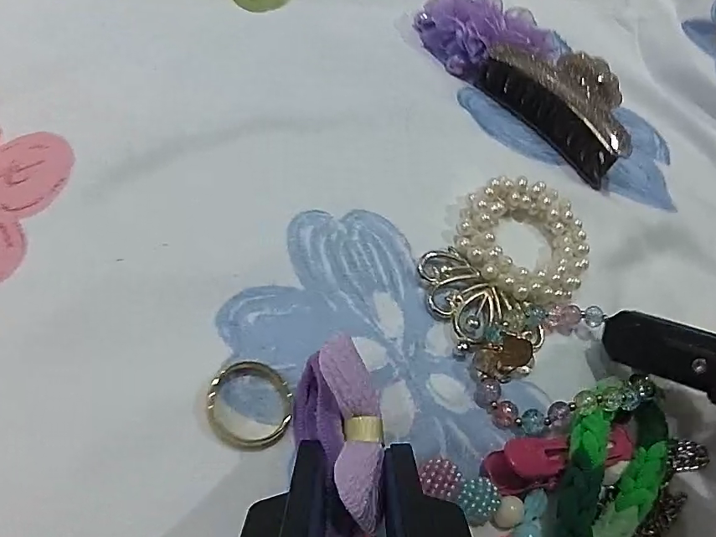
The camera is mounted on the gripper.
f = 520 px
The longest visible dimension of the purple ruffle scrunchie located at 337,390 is 4.3 centimeters.
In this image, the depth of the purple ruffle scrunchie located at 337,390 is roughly 13.0 centimeters.
